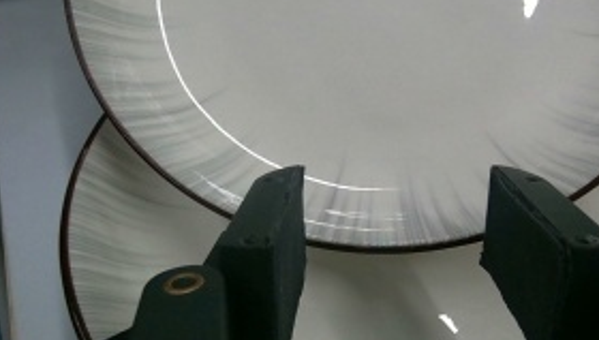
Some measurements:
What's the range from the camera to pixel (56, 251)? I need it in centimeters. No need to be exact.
16 cm
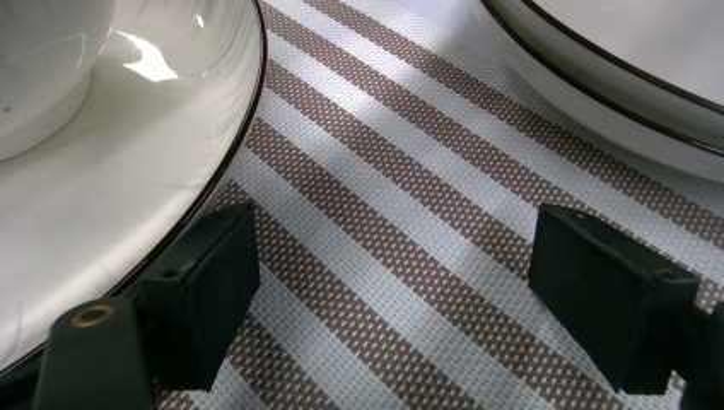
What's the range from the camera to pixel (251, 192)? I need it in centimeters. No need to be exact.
12 cm
